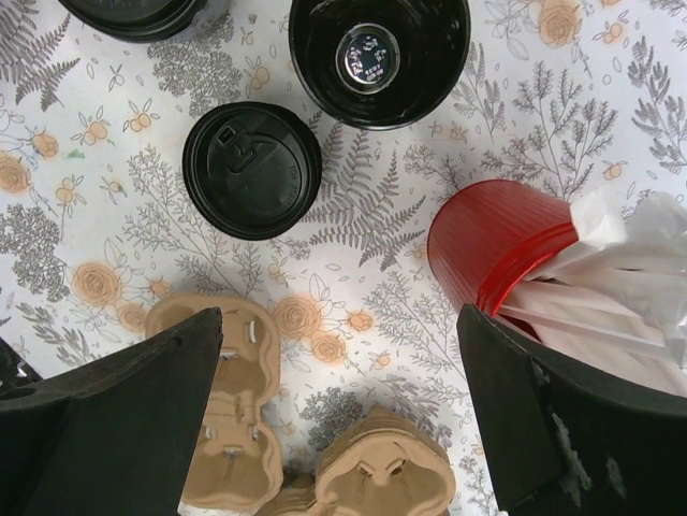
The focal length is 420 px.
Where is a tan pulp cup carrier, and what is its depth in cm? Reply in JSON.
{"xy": [382, 468], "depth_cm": 39.8}
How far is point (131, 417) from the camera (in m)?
0.087
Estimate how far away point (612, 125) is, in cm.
31.9
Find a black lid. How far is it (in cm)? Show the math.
Location: (251, 155)
Edge pixels: (184, 171), (321, 171)
Size in pixels = 321 - 184 = 137 px
Actual size ≈ 9.6 cm
Depth = focal length · actual size / size in pixels = 420 · 9.6 / 137 = 29.4 cm
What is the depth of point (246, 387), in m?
0.356
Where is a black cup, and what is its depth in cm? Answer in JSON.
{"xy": [378, 63], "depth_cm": 29.2}
